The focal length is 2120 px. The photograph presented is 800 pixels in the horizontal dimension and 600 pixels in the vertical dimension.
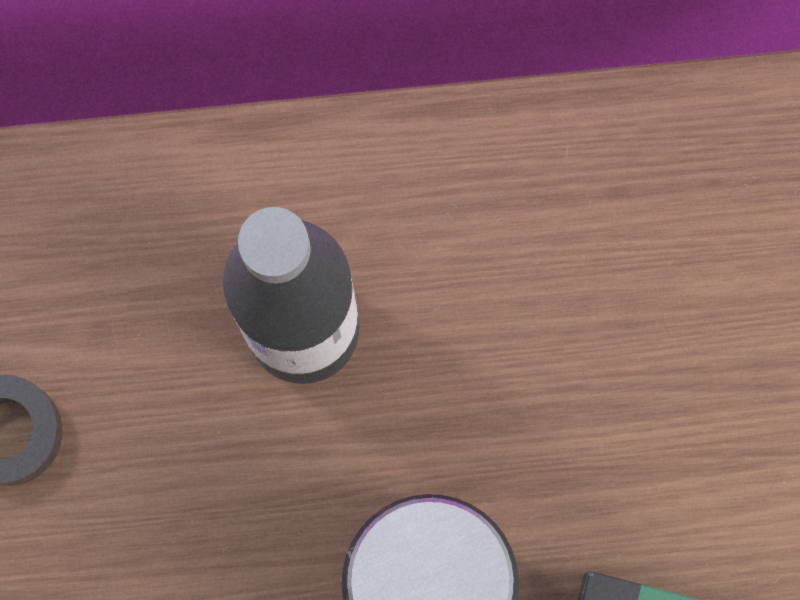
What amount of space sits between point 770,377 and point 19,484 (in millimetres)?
400

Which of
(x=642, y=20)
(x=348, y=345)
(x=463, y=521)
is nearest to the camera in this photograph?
(x=463, y=521)

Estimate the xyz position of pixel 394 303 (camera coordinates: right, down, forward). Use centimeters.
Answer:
(-0.3, 0.2, 113.3)

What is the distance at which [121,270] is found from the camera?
1.137 meters

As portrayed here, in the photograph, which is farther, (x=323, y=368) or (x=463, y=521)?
(x=323, y=368)

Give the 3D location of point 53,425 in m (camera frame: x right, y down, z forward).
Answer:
(-0.180, 0.065, 1.104)

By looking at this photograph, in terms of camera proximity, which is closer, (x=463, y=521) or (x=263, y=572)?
(x=463, y=521)

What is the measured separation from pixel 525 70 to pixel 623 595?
566 millimetres

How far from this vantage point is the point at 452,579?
3.214ft

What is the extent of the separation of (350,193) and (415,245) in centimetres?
4.5

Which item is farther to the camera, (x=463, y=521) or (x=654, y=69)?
(x=654, y=69)

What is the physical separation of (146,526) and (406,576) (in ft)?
0.626

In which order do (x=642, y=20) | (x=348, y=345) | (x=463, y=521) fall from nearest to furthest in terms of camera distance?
(x=463, y=521)
(x=348, y=345)
(x=642, y=20)

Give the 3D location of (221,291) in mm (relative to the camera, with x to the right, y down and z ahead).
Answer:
(-95, -5, 1135)

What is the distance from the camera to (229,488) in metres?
1.116

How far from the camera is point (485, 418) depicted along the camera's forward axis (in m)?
1.121

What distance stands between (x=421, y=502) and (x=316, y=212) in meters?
0.217

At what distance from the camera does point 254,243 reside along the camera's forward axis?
2.963ft

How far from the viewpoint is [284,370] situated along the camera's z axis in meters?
1.081

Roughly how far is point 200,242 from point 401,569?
0.810ft

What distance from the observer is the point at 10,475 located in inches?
43.30

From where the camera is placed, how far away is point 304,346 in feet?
3.291

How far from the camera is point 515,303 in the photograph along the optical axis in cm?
113.2
